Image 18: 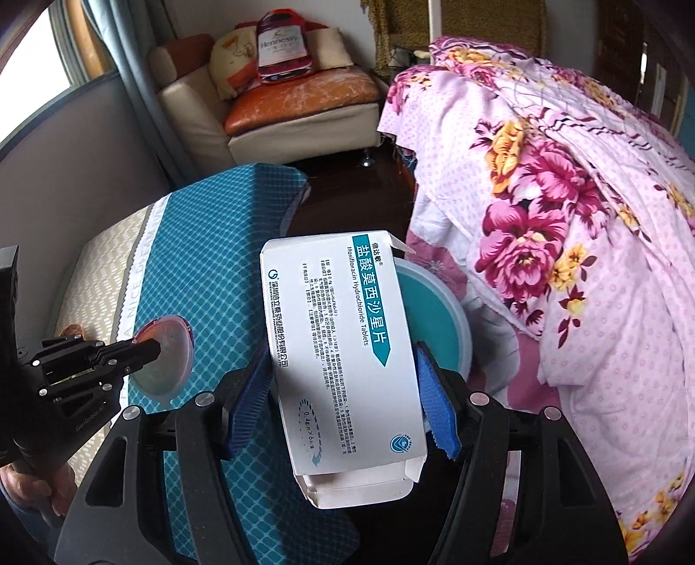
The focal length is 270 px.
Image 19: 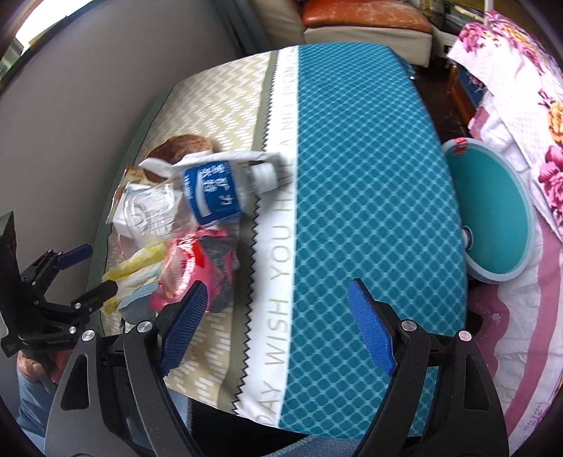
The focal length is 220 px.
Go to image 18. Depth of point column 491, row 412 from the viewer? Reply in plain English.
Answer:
The depth of point column 491, row 412 is 0.064 m.
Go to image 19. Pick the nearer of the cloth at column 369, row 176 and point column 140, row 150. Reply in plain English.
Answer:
Comparing how far the cloth at column 369, row 176 and point column 140, row 150 are from the camera, the nearer is the cloth at column 369, row 176.
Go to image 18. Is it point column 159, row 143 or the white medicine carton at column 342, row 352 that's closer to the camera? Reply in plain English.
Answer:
Between the white medicine carton at column 342, row 352 and point column 159, row 143, the nearer to the camera turns out to be the white medicine carton at column 342, row 352.
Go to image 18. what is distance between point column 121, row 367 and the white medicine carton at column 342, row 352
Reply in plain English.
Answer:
A straight line from point column 121, row 367 to the white medicine carton at column 342, row 352 would be 0.152 m long.
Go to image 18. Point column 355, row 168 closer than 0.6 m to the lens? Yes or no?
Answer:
No
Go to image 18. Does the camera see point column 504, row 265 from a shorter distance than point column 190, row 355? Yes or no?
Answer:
No
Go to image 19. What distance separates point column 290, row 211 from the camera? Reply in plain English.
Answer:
The depth of point column 290, row 211 is 0.221 m.
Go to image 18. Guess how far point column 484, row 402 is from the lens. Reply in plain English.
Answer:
Along the camera's viewing axis, point column 484, row 402 is 0.069 m out.
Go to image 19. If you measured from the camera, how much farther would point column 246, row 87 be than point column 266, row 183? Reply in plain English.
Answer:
Behind point column 266, row 183, at a greater camera distance, sits point column 246, row 87, by 0.110 m.
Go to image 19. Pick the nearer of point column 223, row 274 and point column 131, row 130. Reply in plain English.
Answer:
Point column 223, row 274 and point column 131, row 130 differ in depth, and the closer of them is point column 223, row 274.
